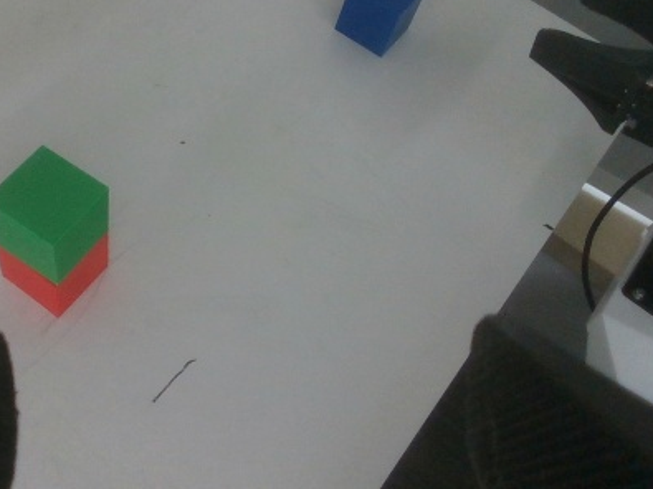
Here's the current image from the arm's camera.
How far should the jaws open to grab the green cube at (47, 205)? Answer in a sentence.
The true width of the green cube at (47, 205) is 67 mm.

